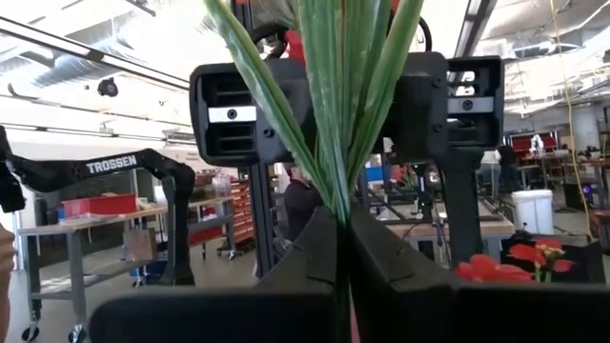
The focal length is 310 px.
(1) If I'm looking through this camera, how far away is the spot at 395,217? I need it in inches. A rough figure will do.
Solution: 80 in
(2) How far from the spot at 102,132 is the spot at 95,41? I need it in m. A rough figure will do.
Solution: 2.33 m
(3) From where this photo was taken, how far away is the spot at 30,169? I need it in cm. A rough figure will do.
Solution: 69 cm
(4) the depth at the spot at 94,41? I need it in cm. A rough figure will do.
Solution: 275 cm
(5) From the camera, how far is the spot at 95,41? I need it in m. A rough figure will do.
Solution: 2.75 m
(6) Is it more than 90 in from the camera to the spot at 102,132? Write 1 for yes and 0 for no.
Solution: 1
